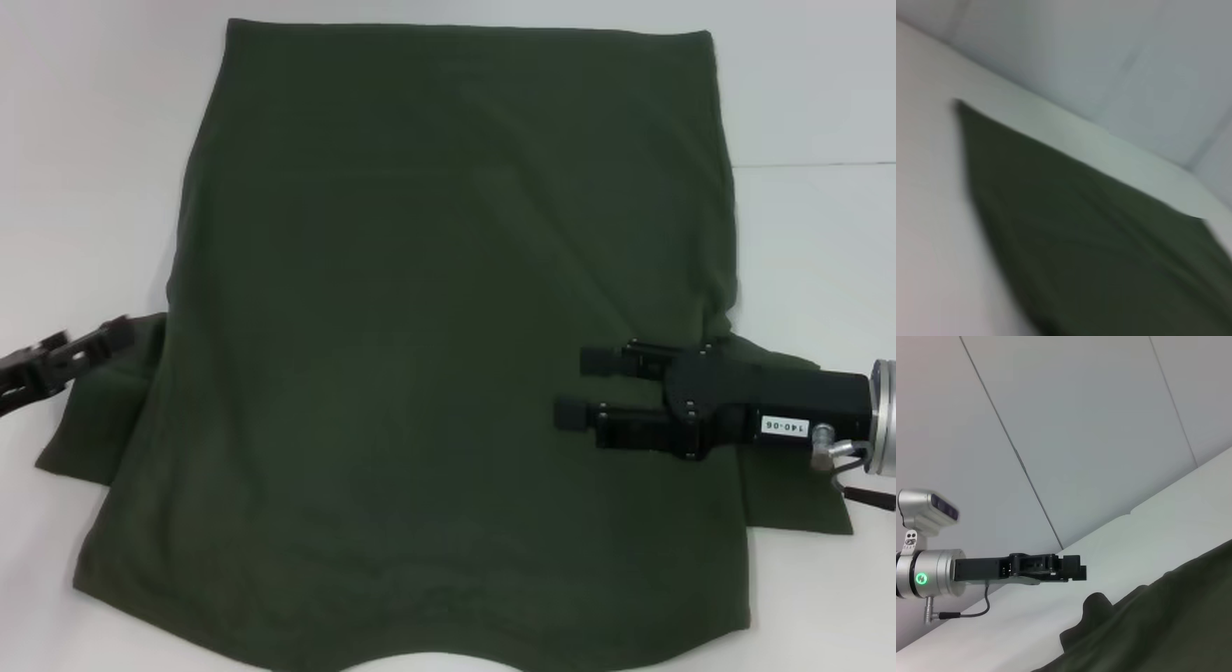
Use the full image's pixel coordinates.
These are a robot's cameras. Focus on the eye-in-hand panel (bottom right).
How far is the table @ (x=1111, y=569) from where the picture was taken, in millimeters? 686
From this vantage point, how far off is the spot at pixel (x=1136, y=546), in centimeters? 72.4
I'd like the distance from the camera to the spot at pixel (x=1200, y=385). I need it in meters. 0.979
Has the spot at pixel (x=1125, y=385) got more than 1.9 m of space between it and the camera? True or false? false
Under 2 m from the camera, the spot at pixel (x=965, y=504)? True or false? true
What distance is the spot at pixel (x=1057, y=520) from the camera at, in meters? 0.887
